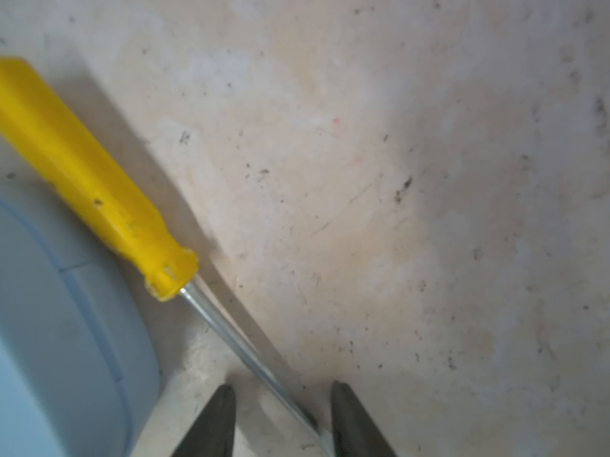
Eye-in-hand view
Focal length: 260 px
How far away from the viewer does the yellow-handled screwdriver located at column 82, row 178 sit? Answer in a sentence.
In this image, the depth of the yellow-handled screwdriver located at column 82, row 178 is roughly 6.1cm.

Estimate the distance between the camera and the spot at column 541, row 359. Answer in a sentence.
The spot at column 541, row 359 lies at roughly 9.9cm from the camera.

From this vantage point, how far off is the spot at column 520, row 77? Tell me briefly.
The depth of the spot at column 520, row 77 is 8.5cm.

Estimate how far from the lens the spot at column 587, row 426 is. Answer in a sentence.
The distance between the lens and the spot at column 587, row 426 is 10.4cm.

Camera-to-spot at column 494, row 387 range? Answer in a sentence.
The image puts the spot at column 494, row 387 at a depth of 9.8cm.

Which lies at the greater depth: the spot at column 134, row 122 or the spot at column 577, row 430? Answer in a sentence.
Of the spot at column 134, row 122 and the spot at column 577, row 430, the one with the larger depth is the spot at column 577, row 430.

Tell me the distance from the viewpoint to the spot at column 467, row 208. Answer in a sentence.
As far as I can tell, the spot at column 467, row 208 is 8.9cm from the camera.

